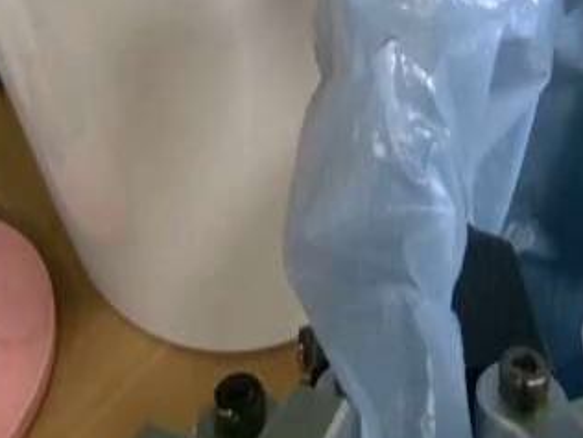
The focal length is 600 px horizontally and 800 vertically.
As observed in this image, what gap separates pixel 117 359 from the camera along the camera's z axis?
523 mm

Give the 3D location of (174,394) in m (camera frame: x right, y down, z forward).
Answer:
(-0.095, 0.108, 0.507)

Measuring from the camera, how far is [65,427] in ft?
1.631

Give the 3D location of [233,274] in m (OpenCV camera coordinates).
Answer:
(-0.041, 0.030, 0.446)

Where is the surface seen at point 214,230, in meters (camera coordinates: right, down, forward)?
(-0.050, 0.005, 0.413)

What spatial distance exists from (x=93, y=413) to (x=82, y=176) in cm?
16.4

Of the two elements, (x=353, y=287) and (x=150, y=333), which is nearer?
(x=353, y=287)

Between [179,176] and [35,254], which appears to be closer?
[179,176]

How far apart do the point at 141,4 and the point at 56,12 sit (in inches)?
2.06

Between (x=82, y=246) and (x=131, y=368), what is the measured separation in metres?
0.086

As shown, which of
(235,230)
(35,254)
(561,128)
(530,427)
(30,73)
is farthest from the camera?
(35,254)

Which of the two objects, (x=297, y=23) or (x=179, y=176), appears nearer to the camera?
(x=297, y=23)

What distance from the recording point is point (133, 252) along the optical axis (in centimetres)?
45.0

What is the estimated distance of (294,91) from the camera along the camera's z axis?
34.0 centimetres

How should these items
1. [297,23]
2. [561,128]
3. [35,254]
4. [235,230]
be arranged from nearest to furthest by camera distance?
1. [561,128]
2. [297,23]
3. [235,230]
4. [35,254]

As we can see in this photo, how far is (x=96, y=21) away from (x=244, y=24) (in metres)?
0.075

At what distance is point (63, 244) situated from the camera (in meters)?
0.576

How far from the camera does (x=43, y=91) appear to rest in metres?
0.378

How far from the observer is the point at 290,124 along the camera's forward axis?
35.6 cm

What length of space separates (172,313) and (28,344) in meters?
0.127

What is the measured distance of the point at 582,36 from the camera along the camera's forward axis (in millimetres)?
189

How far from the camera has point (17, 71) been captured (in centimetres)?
38.6

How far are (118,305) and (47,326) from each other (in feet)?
0.189
